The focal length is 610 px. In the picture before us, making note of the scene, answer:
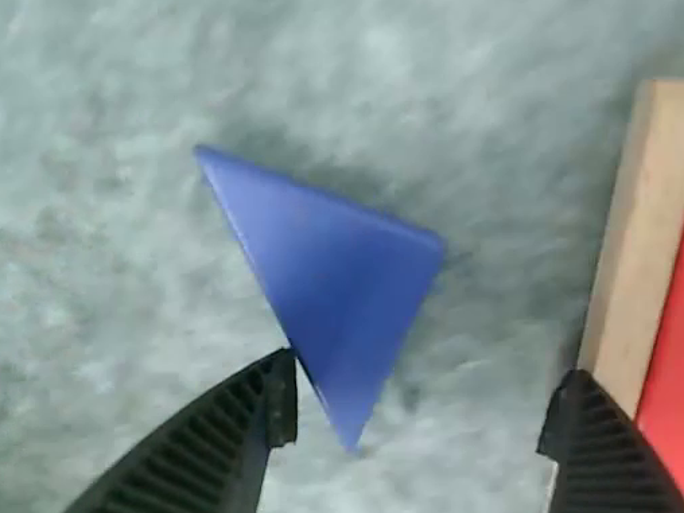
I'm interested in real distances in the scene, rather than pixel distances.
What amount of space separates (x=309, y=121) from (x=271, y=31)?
0.019m

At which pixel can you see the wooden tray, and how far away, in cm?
[626, 220], 11.9 cm

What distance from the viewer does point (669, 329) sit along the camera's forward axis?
124mm

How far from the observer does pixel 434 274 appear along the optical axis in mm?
125

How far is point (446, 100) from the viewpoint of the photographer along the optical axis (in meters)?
0.123

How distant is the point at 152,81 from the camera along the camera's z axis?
0.412 feet

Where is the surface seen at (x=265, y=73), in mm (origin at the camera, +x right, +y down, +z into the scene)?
(-15, -37, 123)

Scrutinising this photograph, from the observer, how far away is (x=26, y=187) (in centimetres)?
13.4

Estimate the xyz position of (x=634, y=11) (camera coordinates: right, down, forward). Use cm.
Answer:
(5.4, -4.5, 11.6)

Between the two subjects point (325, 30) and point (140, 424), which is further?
point (140, 424)

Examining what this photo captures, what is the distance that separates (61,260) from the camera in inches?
5.43

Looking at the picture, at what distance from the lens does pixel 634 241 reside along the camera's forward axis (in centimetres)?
11.9

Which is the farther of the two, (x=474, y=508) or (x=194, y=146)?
(x=474, y=508)

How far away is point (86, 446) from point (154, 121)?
84 mm

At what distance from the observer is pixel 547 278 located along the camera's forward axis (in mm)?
131

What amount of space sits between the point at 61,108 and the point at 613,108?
0.112m

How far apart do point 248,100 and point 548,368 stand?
87 mm
